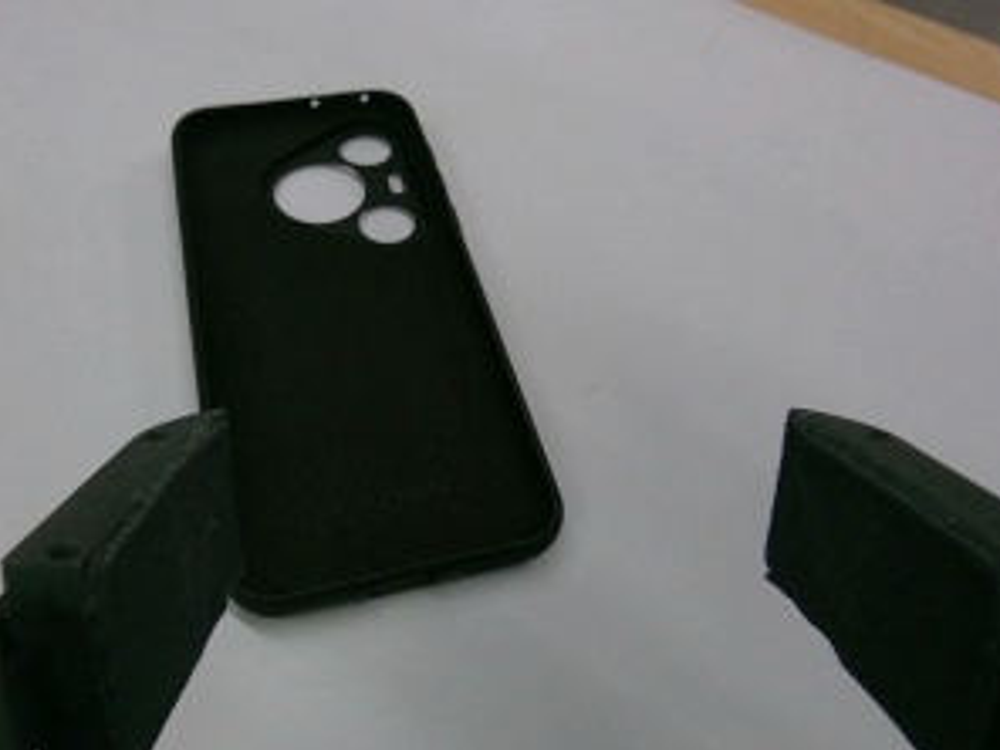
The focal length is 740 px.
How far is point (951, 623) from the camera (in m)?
0.069
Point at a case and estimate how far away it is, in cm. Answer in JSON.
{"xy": [396, 491], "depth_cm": 17.7}
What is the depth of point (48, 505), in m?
0.172
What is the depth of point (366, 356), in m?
0.199
